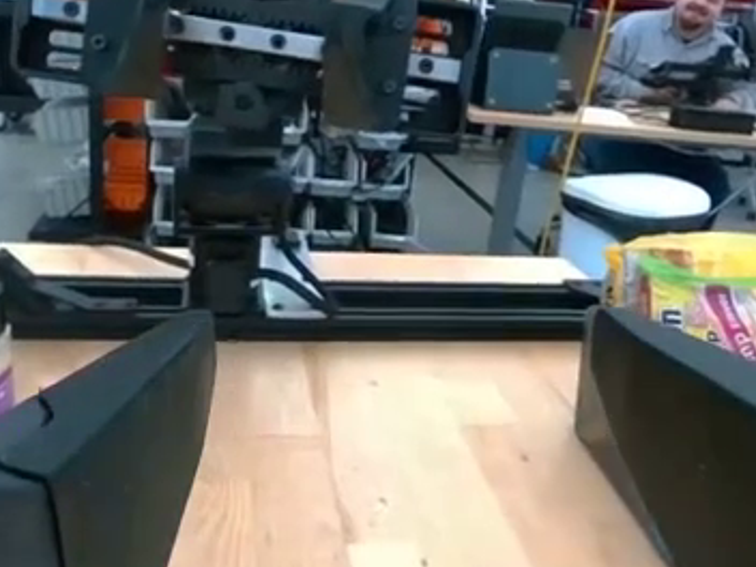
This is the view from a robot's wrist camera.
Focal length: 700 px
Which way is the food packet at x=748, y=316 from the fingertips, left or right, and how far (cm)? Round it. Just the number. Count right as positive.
+24
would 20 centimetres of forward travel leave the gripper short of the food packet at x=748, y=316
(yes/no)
yes
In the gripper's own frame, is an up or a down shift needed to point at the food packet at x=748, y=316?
down
